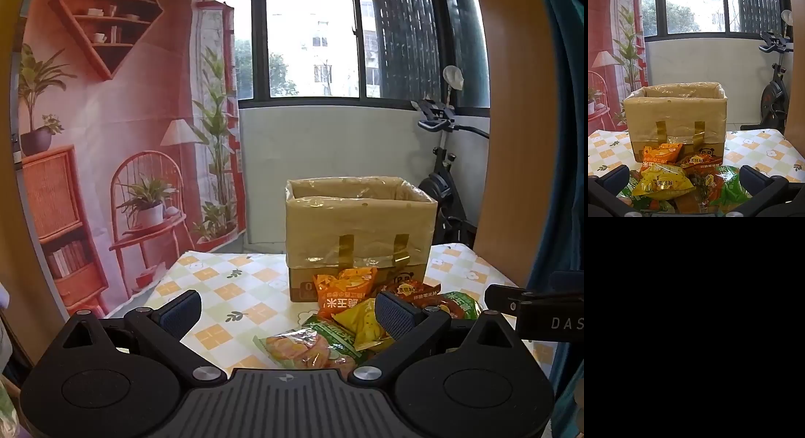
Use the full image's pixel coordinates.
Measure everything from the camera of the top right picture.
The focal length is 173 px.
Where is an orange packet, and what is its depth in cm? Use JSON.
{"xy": [662, 153], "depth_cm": 47.3}
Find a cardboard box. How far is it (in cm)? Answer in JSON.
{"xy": [675, 114], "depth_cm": 48.0}
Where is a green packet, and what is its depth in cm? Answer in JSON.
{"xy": [730, 186], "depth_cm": 32.7}
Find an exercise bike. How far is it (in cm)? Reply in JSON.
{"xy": [775, 96], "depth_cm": 135.9}
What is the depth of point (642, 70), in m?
1.60
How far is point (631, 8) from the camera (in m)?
1.30
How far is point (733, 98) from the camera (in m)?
1.86
